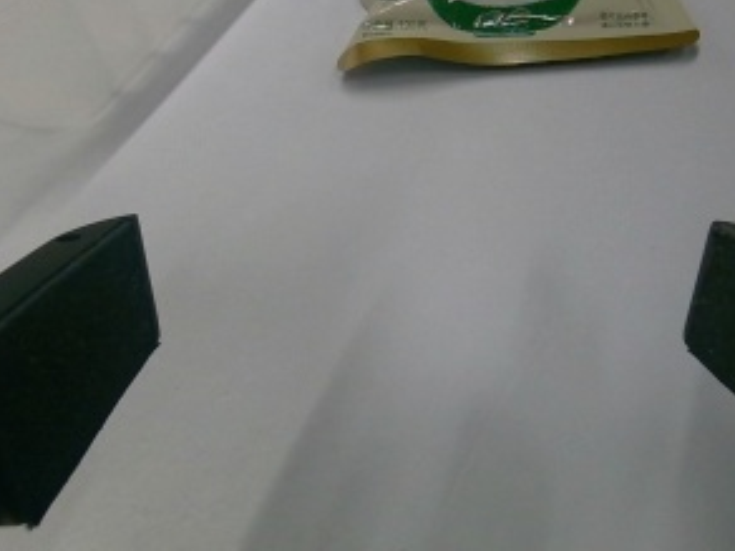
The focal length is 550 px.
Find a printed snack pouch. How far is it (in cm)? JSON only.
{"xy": [466, 3], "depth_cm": 19.9}
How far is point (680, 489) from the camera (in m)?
0.12
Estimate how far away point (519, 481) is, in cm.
12.2
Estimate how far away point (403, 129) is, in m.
0.19
